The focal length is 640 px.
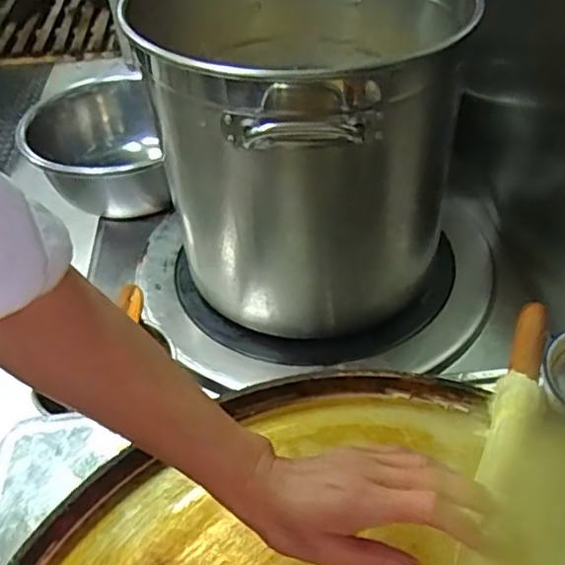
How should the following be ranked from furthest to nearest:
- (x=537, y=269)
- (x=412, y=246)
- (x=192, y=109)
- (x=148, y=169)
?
1. (x=148, y=169)
2. (x=537, y=269)
3. (x=412, y=246)
4. (x=192, y=109)

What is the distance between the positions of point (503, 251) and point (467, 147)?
0.353 metres

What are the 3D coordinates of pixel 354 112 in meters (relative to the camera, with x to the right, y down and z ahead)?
(0.074, -0.172, 0.643)

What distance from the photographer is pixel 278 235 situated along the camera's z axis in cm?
78.6

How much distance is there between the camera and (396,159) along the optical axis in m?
0.713

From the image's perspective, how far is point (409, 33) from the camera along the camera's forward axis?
886 mm

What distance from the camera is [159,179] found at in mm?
1094

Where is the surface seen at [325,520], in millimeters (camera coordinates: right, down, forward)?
(25, 137, 362)

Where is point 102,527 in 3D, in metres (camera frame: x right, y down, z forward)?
(-0.140, 0.191, 0.508)

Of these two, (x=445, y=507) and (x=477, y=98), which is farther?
(x=477, y=98)

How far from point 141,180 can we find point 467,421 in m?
0.738

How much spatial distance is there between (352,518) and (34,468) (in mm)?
355

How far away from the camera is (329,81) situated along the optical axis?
63.0cm

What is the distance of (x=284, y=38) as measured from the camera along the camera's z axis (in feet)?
3.251

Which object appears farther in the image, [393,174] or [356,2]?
[356,2]

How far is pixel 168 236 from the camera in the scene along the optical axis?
3.496ft

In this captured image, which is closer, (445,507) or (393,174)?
(445,507)

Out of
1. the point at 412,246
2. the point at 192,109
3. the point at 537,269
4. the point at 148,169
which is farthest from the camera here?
the point at 148,169

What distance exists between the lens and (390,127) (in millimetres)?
666

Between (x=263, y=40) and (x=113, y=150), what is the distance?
1.233ft

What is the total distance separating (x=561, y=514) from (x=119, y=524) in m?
0.337

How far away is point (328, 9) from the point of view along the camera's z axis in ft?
3.121

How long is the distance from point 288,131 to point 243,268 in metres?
0.239
